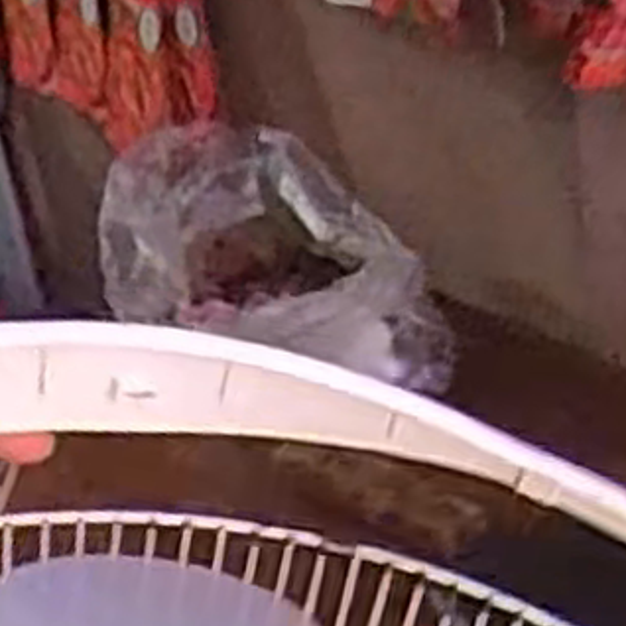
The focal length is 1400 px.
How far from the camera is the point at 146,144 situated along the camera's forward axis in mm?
1032

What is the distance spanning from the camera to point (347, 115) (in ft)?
3.41

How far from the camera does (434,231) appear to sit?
1024mm

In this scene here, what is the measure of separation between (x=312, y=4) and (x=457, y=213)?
18.0 cm

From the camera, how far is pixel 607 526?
1.239 feet

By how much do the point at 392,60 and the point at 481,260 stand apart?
0.16m

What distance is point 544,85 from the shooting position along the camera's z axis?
81.2cm

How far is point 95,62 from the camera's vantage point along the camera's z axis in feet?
4.22

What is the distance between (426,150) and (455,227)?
0.06m

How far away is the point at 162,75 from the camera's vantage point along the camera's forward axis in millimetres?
1164

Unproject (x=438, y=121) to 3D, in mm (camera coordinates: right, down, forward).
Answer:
(86, -132, 952)

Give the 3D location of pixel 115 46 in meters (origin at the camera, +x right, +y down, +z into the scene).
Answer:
(-0.165, -0.224, 1.180)

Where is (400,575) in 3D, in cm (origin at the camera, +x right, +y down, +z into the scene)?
(2.8, 8.2, 44.2)

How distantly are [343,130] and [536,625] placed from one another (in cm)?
66.4

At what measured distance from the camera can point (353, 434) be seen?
38.4 centimetres

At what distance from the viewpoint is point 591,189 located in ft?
2.71

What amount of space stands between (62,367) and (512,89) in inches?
21.11
